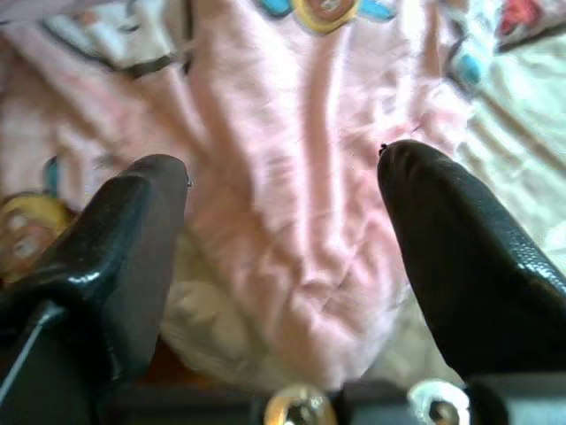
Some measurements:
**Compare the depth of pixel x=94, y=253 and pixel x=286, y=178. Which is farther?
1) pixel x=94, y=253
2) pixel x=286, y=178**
2

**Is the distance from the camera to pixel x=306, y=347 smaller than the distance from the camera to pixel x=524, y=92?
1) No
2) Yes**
2

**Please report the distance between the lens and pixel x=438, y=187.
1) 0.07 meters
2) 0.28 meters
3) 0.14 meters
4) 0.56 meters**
1

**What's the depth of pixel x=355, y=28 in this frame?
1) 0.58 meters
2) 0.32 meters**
2

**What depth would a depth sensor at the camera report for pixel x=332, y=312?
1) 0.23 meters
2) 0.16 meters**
1

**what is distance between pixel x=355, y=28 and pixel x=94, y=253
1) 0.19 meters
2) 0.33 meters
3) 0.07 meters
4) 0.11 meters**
2

